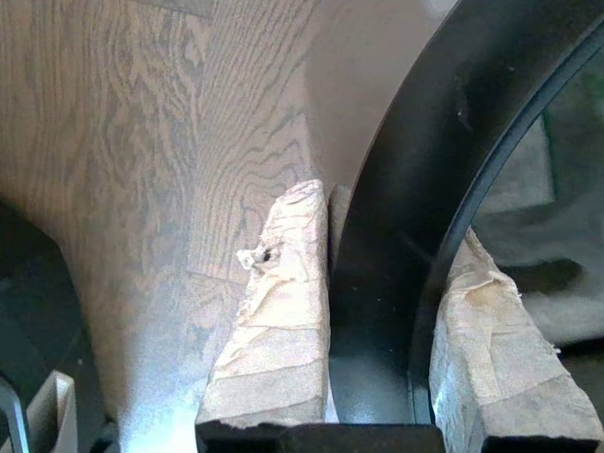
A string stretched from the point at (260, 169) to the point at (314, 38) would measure 0.162 meters.
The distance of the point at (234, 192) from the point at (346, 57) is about 0.211 meters.
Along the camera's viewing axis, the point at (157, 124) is 0.575 meters out.
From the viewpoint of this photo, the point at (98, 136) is 0.592 meters away.
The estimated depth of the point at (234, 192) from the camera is 0.599 meters.
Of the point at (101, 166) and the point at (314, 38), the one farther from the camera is the point at (101, 166).
